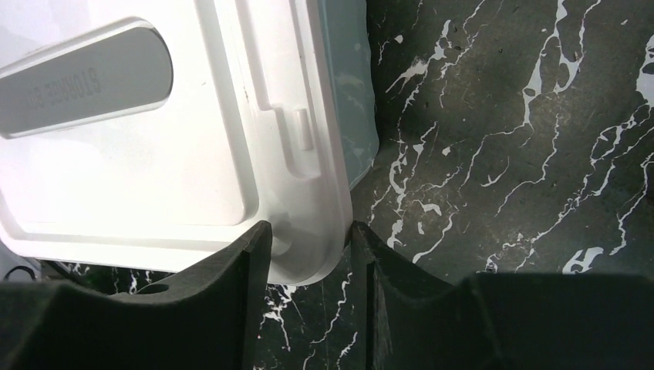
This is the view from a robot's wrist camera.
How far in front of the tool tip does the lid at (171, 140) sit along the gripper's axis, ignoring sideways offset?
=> around 36 millimeters
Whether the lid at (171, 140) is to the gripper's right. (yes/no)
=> no
